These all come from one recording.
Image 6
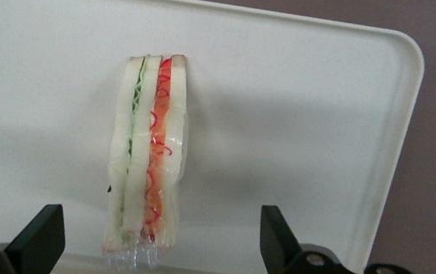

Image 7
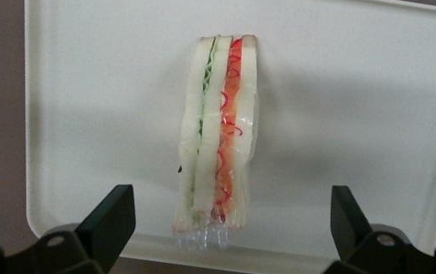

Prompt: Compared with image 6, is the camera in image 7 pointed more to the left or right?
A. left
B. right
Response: A. left

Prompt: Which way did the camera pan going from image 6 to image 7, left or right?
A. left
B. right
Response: A. left

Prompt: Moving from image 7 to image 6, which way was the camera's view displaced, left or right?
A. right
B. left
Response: A. right

